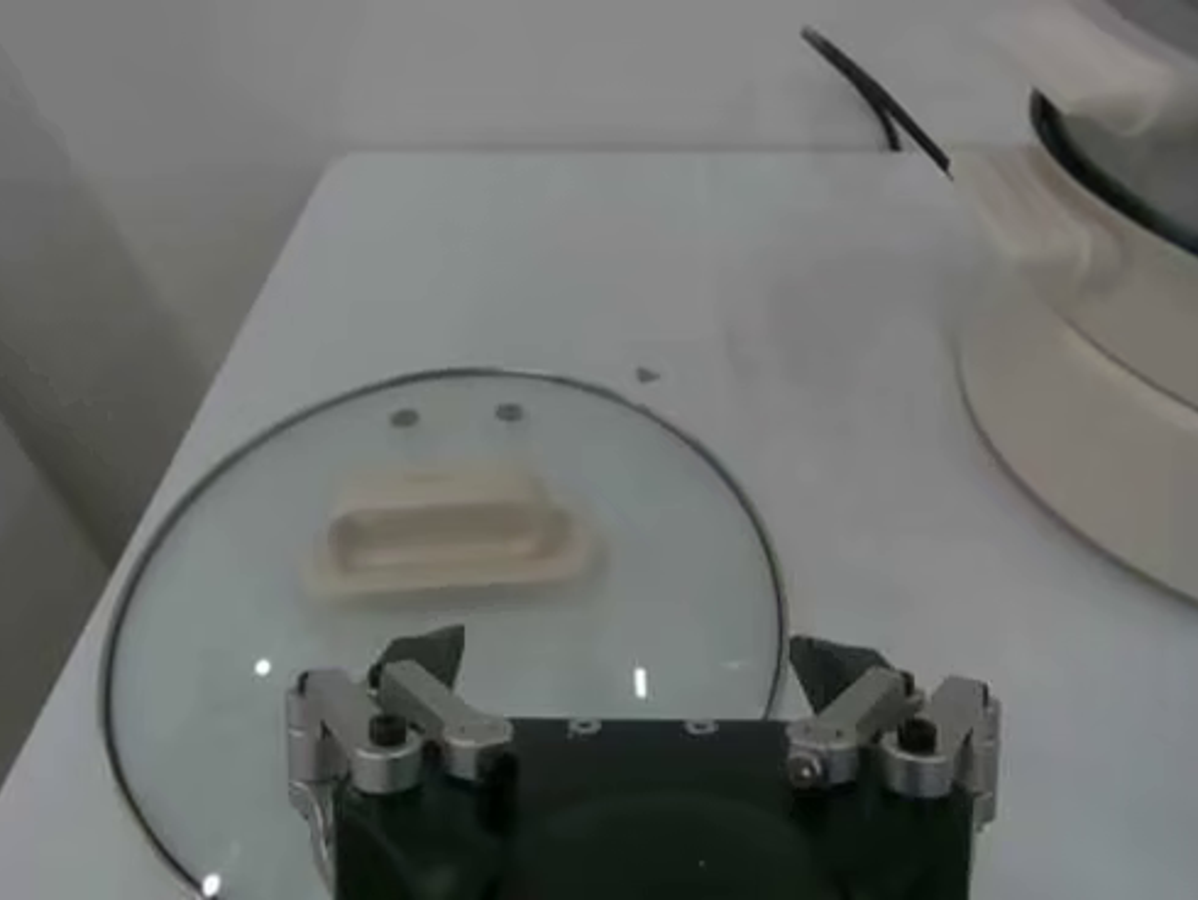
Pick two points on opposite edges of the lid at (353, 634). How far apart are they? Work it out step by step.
Real size ≈ 28.4 cm
Endpoints: (107, 733), (731, 484)
Size in the image = sqrt((731 - 107)^2 + (733 - 484)^2) = 672 px
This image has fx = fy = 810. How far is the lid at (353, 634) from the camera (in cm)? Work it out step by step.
Distance = focal length * real size / size in the image = 810 * 28.4 / 672 = 34.2 cm
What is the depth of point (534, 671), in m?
0.325
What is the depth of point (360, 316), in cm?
49.1
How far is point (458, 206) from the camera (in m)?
0.580
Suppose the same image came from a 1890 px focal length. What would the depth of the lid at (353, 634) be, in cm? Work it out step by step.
Distance = focal length * real size / size in the image = 1890 * 28.4 / 672 = 79.9 cm
